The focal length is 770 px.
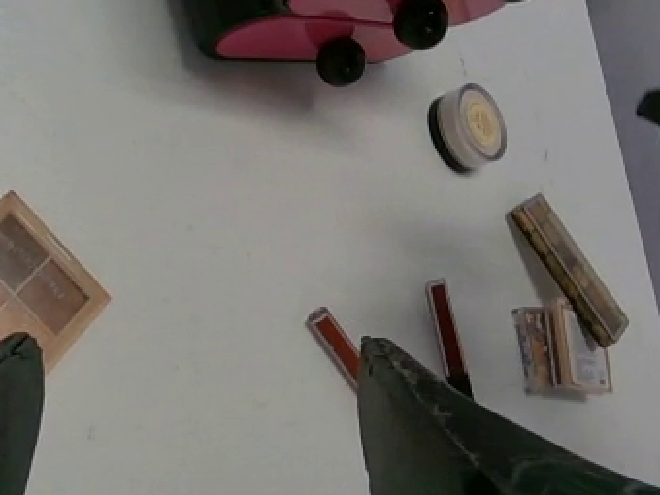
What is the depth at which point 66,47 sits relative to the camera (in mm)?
372

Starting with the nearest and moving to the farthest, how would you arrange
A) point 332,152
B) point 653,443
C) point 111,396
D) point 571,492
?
point 571,492 → point 111,396 → point 332,152 → point 653,443

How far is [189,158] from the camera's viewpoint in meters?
0.41

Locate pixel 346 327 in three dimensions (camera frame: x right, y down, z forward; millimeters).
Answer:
(9, 49, 471)

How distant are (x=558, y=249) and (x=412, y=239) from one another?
0.17m

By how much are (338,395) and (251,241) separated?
105 mm

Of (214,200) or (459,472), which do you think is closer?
(459,472)

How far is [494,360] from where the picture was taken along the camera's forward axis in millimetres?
577

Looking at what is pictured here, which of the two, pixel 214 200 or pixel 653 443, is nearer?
pixel 214 200

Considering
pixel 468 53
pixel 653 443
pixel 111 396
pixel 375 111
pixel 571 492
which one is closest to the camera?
pixel 571 492

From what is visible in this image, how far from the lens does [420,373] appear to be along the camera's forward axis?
11.9cm

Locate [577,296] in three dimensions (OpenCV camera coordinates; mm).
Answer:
(194, 39, 635)

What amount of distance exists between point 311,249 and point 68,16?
0.627 ft

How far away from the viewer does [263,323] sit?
0.42 meters

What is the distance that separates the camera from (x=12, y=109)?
1.118 ft

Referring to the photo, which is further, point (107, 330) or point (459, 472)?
point (107, 330)

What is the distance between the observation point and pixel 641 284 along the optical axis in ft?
2.63

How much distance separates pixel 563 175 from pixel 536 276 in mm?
131

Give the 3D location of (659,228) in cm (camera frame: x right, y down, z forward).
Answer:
(34.9, -2.0, 86.9)

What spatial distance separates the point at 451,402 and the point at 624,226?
0.75 m

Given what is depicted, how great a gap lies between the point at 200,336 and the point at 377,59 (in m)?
0.24

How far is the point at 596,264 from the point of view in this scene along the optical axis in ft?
2.43

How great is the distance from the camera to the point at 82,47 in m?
0.38
